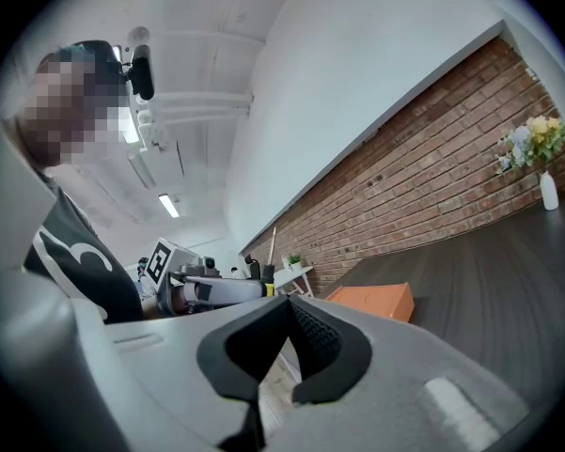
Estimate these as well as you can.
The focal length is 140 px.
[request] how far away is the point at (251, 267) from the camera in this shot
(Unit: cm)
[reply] 257 centimetres, roughly.
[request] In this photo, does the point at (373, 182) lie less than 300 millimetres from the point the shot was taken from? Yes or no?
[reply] No.
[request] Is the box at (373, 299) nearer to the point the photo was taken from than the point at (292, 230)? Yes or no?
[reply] Yes.
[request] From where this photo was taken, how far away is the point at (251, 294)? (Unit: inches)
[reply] About 6 inches from the camera.
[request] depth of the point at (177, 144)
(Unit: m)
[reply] 1.60 metres from the camera.
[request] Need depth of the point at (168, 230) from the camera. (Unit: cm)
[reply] Somewhere near 383 centimetres.
